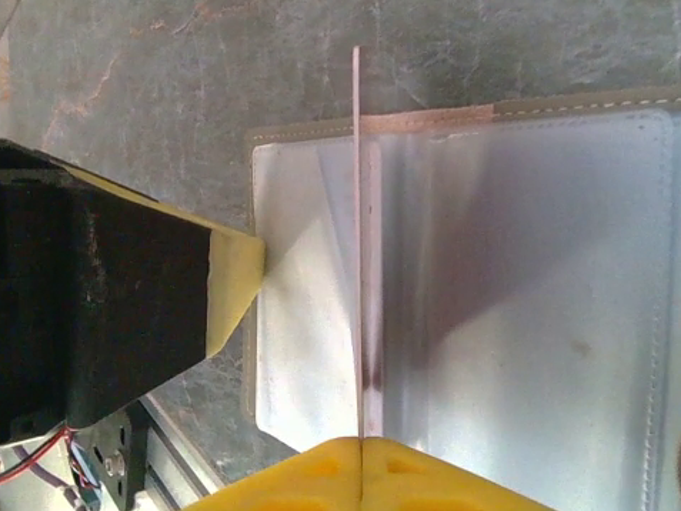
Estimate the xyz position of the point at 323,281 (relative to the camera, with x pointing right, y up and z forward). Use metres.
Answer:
(-0.005, -0.008, 0.160)

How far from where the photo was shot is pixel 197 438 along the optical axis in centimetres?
25.9

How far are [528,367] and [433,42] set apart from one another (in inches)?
3.18

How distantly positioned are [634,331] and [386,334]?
64mm

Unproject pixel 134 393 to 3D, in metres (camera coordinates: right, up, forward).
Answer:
(-0.051, -0.034, 0.141)

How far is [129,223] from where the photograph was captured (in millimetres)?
128

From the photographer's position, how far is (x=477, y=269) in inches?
4.99

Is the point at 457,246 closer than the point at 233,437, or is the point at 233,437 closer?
the point at 457,246

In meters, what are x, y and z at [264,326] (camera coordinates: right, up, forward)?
(-0.025, -0.023, 0.185)

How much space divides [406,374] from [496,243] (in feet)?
0.148

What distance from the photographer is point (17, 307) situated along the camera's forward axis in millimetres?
123

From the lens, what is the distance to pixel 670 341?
9.7 centimetres

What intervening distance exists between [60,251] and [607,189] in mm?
115

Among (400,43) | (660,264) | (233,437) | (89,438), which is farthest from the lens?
(89,438)

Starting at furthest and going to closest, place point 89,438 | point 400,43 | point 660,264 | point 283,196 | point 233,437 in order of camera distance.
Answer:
point 89,438
point 233,437
point 283,196
point 400,43
point 660,264

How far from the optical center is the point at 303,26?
0.174 m

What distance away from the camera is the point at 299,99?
0.179 meters

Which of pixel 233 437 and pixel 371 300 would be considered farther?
pixel 233 437

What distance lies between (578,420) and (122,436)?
271mm

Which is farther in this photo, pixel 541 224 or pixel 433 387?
pixel 433 387

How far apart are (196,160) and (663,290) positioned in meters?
0.187

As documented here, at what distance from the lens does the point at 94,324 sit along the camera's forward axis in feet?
0.424

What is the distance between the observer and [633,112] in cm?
9.9
